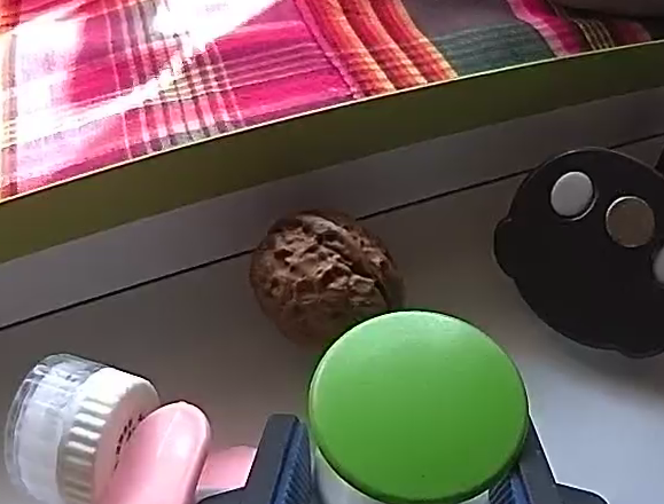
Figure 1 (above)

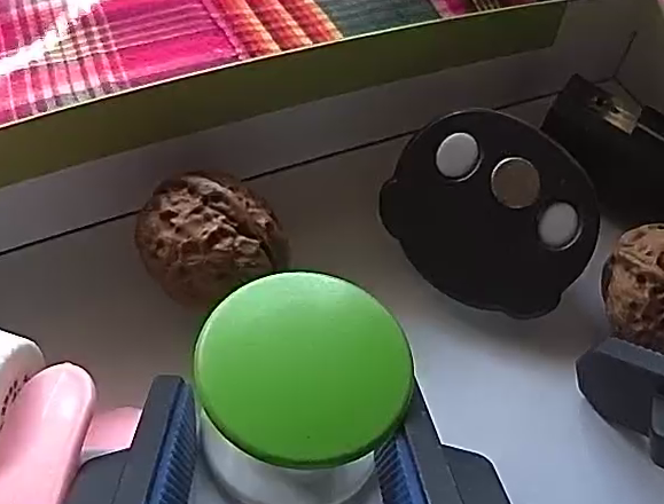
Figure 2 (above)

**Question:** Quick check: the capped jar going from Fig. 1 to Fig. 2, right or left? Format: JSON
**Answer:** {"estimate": "left"}

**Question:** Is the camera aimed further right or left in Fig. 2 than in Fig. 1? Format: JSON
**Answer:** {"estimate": "right"}

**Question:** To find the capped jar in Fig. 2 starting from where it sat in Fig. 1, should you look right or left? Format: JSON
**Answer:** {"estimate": "left"}

